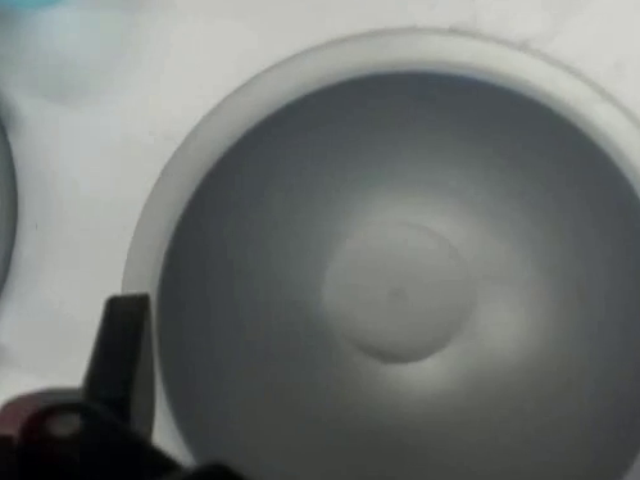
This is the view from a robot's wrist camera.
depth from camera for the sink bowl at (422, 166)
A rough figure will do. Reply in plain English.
Maybe 30 centimetres.

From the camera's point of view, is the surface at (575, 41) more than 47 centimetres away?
nope

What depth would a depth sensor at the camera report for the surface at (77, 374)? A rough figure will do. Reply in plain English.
It's roughly 29 centimetres from the lens.

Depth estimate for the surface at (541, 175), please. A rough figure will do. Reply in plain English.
29 centimetres.

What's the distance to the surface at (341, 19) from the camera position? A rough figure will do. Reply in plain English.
The surface at (341, 19) sits about 28 centimetres away.

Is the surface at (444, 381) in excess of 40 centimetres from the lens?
nope

